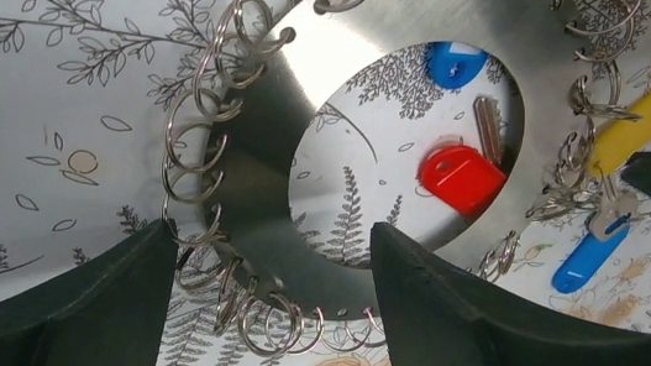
**Is the yellow key located at (x=621, y=137) lost if only the right half of the frame is kept?**
No.

**If the camera image were flipped horizontally, on which side of the red key located at (x=456, y=173) would the yellow key located at (x=621, y=137) appear, right or left?**
Left.

**Would the red key located at (x=456, y=173) survive a crop that discards everything to the left of the gripper?**
Yes.

